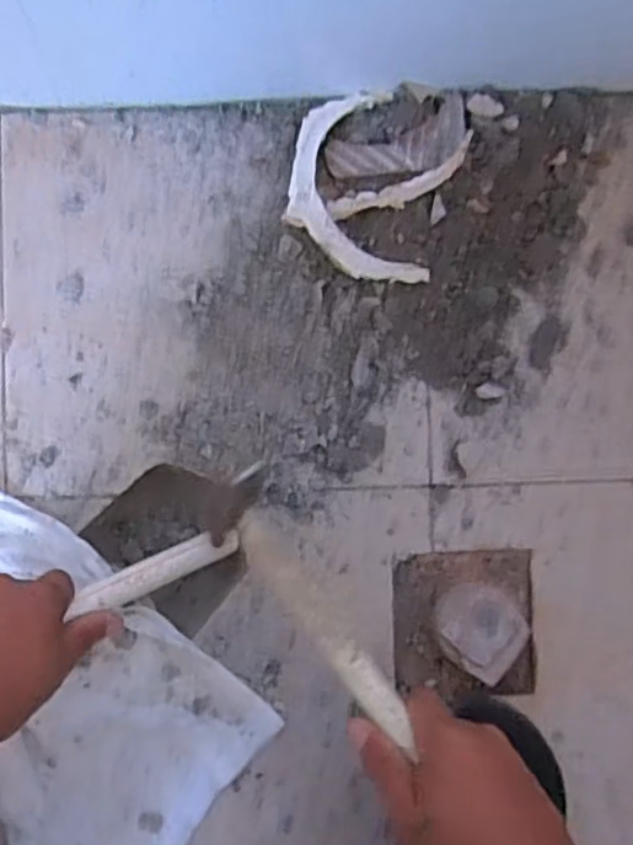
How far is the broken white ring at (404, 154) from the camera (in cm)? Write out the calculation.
Opposite edges: (376, 92), (376, 281)
Physical span ≈ 13.0 cm
Span in pixels = 281 - 92 = 189 px
Focal length ≈ 780 px
Distance = focal length × physical span / span in pixels = 780 × 13.0 / 189 = 53.7 cm
